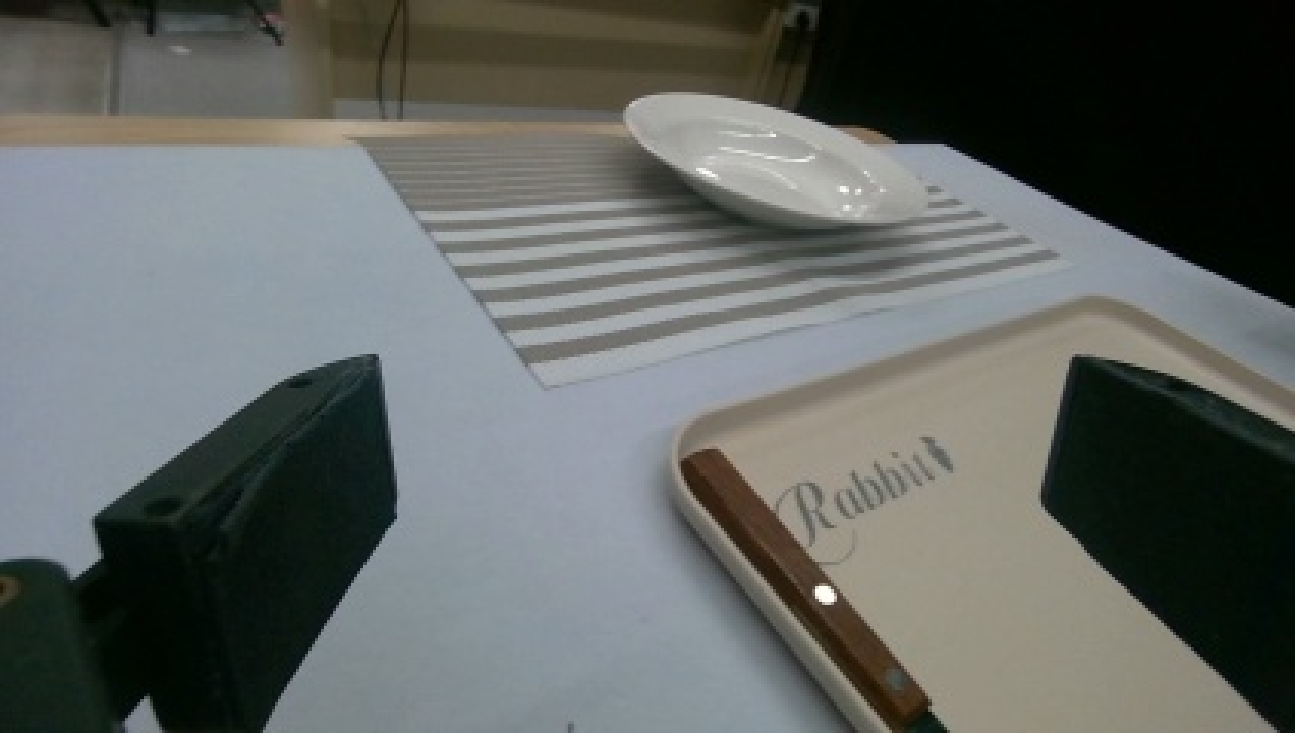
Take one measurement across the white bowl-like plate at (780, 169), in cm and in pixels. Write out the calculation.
Actual size ≈ 19.8 cm
Opposite edges: (624, 122), (920, 210)
Size in the image = sqrt((920 - 624)^2 + (210 - 122)^2) = 309 px
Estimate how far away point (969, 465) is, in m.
0.27
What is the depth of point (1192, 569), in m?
0.07
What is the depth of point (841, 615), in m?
0.18
